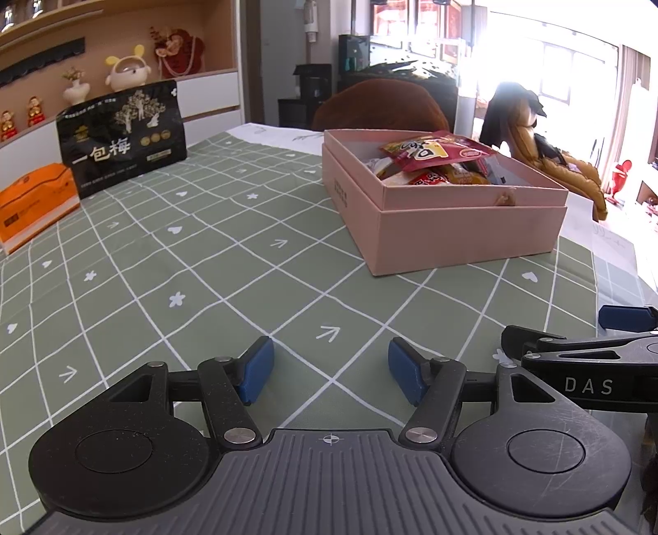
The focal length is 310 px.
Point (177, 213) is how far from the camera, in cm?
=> Close to 32.1 centimeters.
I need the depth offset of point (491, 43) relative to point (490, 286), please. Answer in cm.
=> About 271.1 centimeters.
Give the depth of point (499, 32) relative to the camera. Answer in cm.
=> The camera is 279.6 centimeters from point (499, 32).
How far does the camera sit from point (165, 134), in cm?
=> About 47.0 centimeters.
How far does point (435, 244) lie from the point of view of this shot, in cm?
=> 22.0 centimeters, roughly.
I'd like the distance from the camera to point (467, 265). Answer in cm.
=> Somewhere near 23.9 centimeters.
